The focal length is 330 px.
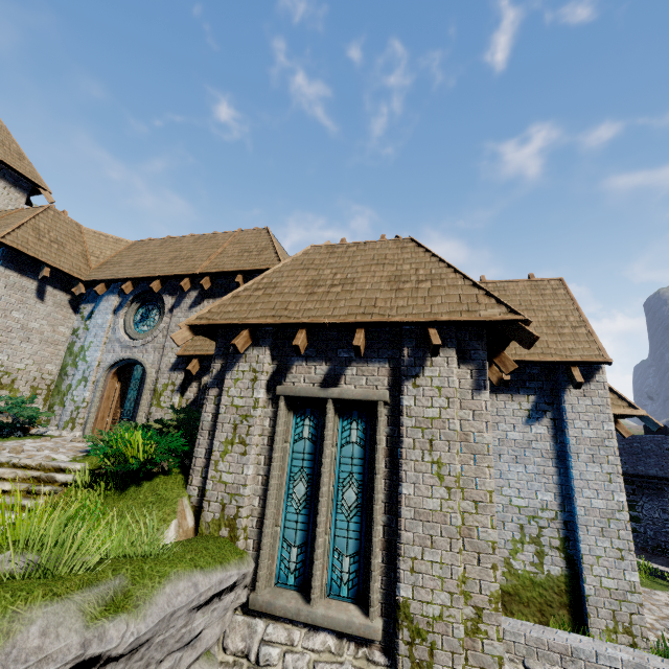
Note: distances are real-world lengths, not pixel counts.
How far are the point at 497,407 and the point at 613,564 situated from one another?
375cm

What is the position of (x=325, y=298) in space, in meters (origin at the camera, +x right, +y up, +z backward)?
(-0.20, 0.81, -7.50)

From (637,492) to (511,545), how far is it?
74.2ft

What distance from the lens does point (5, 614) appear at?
3080 mm

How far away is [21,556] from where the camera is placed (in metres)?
3.91

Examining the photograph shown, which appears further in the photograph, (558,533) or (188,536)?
(558,533)

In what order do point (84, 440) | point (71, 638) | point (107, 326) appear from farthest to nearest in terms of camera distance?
point (107, 326)
point (84, 440)
point (71, 638)

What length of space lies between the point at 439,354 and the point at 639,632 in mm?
6851

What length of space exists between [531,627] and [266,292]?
864 cm

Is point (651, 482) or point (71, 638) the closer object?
point (71, 638)

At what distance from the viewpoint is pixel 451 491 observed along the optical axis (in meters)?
5.56

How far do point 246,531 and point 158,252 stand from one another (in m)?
12.5

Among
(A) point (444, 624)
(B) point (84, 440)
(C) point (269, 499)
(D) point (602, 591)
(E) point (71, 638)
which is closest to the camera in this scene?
(E) point (71, 638)

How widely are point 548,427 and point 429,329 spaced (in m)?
4.69

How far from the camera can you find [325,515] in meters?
6.16

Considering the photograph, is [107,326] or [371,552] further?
[107,326]

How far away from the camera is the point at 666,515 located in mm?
21188

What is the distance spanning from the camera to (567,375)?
8.27 m

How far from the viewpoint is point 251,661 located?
5.35m

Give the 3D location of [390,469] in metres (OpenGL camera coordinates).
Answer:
(1.02, -2.47, -6.11)

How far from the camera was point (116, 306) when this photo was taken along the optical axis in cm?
1316

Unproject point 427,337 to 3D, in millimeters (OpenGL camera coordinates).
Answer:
(1735, -49, -6273)

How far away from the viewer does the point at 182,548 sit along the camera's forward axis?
5.34m
